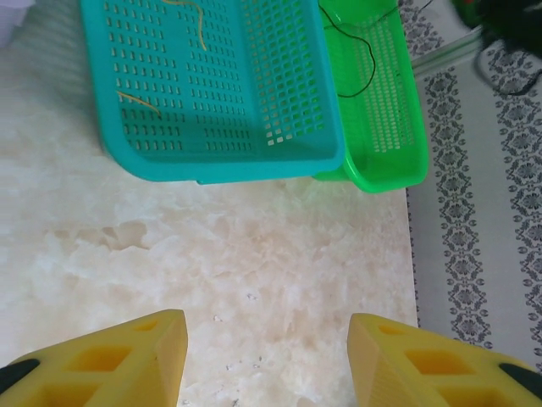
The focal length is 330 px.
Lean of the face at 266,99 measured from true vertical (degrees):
15
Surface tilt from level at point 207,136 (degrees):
1
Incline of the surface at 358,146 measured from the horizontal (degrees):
2
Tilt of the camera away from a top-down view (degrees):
45
